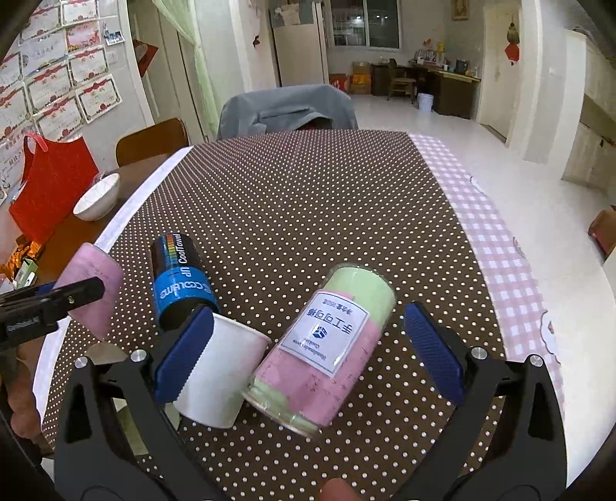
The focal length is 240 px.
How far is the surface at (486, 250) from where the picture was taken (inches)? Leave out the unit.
10.1

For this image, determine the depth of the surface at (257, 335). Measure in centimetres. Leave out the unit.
16.7

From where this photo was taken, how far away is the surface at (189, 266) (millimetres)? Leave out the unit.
216

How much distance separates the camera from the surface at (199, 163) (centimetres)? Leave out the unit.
52.0

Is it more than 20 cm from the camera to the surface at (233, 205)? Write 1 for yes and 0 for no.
1

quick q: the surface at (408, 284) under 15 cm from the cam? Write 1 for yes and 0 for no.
0

